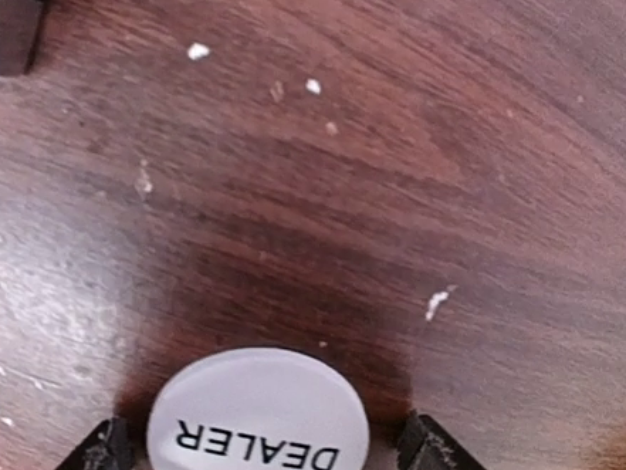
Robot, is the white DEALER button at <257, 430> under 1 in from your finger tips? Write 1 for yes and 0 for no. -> 1
